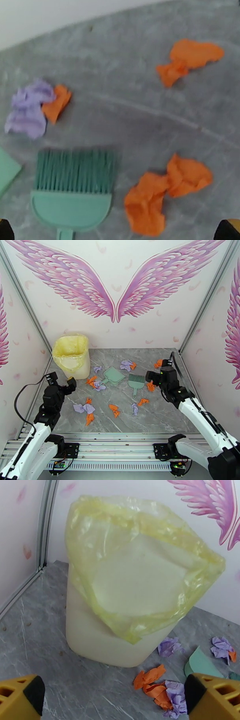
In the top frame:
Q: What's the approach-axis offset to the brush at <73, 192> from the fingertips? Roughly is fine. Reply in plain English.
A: 18cm forward.
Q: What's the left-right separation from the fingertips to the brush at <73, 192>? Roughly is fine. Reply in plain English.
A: Estimate: 6cm to the left.
